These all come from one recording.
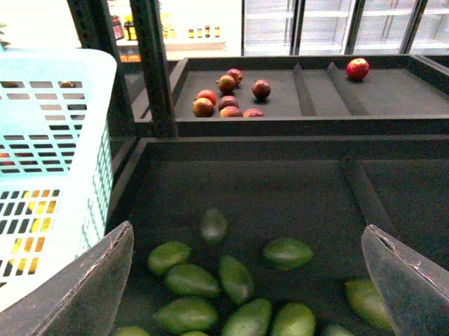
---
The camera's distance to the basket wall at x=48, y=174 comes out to 0.422 m.
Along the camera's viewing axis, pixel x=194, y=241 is 0.568 m out.
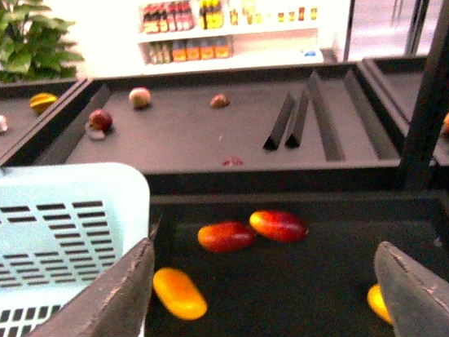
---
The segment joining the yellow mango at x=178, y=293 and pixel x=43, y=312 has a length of 0.239 m.
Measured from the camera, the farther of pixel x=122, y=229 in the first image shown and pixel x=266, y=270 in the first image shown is pixel x=266, y=270 in the first image shown.
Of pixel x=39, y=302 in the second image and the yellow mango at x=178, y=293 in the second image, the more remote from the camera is the yellow mango at x=178, y=293 in the second image.
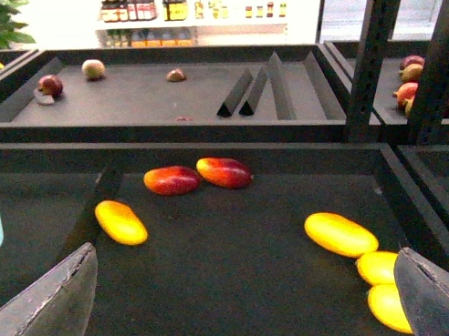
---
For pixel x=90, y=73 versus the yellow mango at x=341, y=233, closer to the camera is the yellow mango at x=341, y=233.
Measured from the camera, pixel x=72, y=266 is 0.084 m away.
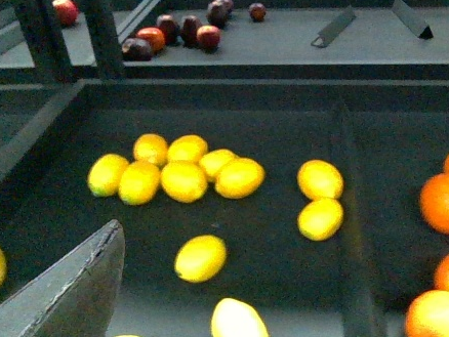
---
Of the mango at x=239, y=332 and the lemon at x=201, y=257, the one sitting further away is the lemon.
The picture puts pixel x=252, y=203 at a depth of 0.715 m.
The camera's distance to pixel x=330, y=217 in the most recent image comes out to 0.611 m.
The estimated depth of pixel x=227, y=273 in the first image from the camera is 0.463 m.
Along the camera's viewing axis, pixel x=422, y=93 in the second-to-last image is 0.792 m out.
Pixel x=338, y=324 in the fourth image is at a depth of 0.513 m.
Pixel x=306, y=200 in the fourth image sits 0.709 m from the camera.
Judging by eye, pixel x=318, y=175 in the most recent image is 0.671 m from the camera.
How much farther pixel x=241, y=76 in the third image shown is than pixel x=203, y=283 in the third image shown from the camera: 0.735 m.
